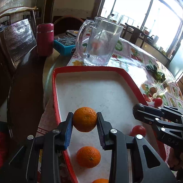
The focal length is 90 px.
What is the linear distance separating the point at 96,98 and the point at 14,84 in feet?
0.792

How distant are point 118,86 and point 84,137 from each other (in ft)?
0.529

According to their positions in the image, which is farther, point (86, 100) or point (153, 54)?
point (153, 54)

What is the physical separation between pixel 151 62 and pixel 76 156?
600 millimetres

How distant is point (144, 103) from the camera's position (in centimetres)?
19.4

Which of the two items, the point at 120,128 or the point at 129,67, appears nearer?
the point at 120,128

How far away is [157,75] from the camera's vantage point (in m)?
0.363

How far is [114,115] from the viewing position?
176 mm

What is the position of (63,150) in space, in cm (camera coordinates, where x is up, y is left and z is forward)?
(-5.3, 2.4, 6.3)

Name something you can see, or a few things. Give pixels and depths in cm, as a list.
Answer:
- red flask [44, 39]: 23.5 cm
- tray [88, 68]: 21.3 cm

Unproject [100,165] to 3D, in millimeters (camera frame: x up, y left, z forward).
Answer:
(-125, -19, 107)

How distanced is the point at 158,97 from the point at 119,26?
26.9 cm

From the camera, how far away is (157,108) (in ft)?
0.780

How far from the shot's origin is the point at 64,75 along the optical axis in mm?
191

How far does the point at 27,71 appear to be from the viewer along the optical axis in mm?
223

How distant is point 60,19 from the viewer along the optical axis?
1.127m

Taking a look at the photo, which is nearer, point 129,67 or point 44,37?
point 44,37

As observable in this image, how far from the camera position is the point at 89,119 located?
0.102 m
